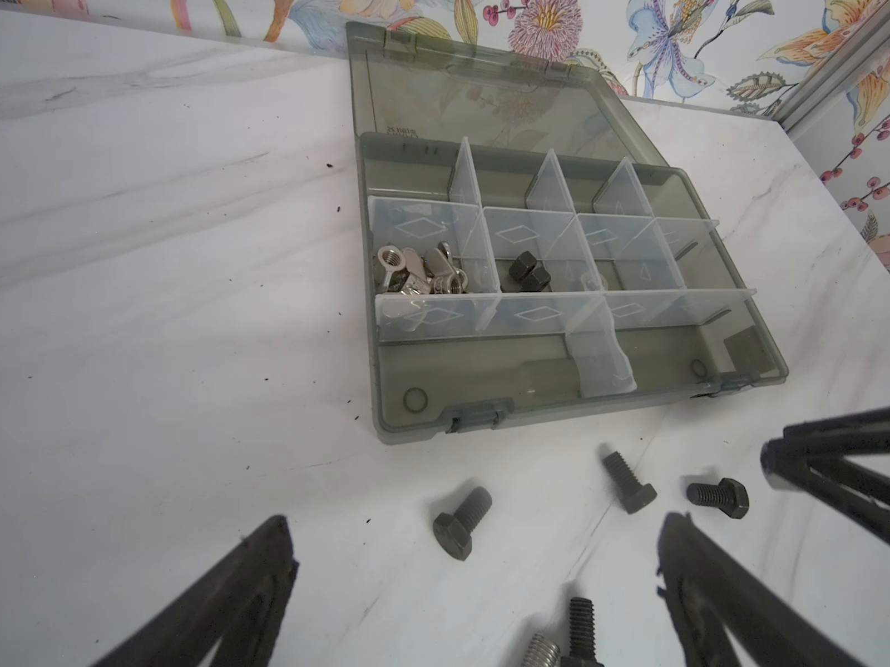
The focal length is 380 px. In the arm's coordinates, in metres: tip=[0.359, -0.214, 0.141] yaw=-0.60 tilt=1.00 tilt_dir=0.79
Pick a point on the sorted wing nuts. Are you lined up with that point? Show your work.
Sorted wing nuts: at (417, 272)
Where the gripper would land if lowered straight down: (407, 544)
Offset right in the image ≈ -0.010 m (measured parallel to the ground, though from here the point appears right of the landing spot)
Offset up in the image ≈ 0.149 m
Image right, in the arm's axes = (cos(yaw), sin(yaw)) = (cos(-0.60), sin(-0.60)) = (0.825, -0.565)
Image up, in the arm's axes = (-sin(yaw), cos(yaw)) = (0.565, 0.825)
Move = offset right × image right + offset up × image up = -0.010 × (0.825, -0.565) + 0.149 × (0.565, 0.825) = (0.076, 0.129) m
Target = tip + move = (0.359, -0.214) + (0.076, 0.129) = (0.435, -0.085) m
Length of the move = √(0.076² + 0.129²) = 0.150 m
Lined up (within 0.02 m)? 0.150 ≥ 0.02, so no
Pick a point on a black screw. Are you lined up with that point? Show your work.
Black screw: at (461, 523)
Where the gripper would land if lowered straight down: (407, 544)
Offset right in the image ≈ 0.025 m
Offset up in the image ≈ 0.009 m
Image right, in the arm's axes = (cos(yaw), sin(yaw)) = (cos(-0.60), sin(-0.60)) = (0.825, -0.565)
Image up, in the arm's axes = (-sin(yaw), cos(yaw)) = (0.565, 0.825)
Move = offset right × image right + offset up × image up = 0.025 × (0.825, -0.565) + 0.009 × (0.565, 0.825) = (0.026, -0.007) m
Target = tip + move = (0.359, -0.214) + (0.026, -0.007) = (0.385, -0.221) m
Length of the move = √(0.026² + (-0.007)²) = 0.027 m
Lined up (within 0.02 m)? 0.027 ≥ 0.02, so no
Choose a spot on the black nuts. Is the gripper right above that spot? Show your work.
Black nuts: at (526, 274)
Where the gripper would land if lowered straight down: (407, 544)
Offset right in the image ≈ 0.075 m
Offset up in the image ≈ 0.171 m
Image right, in the arm's axes = (cos(yaw), sin(yaw)) = (cos(-0.60), sin(-0.60)) = (0.825, -0.565)
Image up, in the arm's axes = (-sin(yaw), cos(yaw)) = (0.565, 0.825)
Move = offset right × image right + offset up × image up = 0.075 × (0.825, -0.565) + 0.171 × (0.565, 0.825) = (0.158, 0.099) m
Target = tip + move = (0.359, -0.214) + (0.158, 0.099) = (0.517, -0.115) m
Length of the move = √(0.158² + 0.099²) = 0.186 m
Lined up (within 0.02 m)? 0.186 ≥ 0.02, so no
